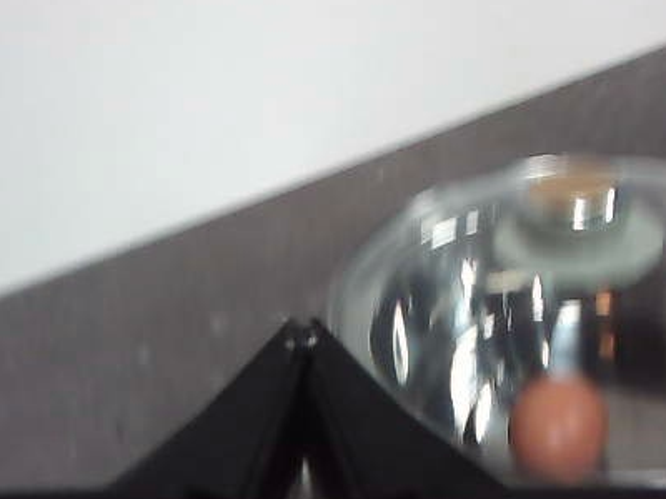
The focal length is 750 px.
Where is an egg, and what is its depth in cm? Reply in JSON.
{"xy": [558, 431], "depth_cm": 33.7}
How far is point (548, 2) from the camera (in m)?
0.845
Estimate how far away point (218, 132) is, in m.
0.775
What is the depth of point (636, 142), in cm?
71.1
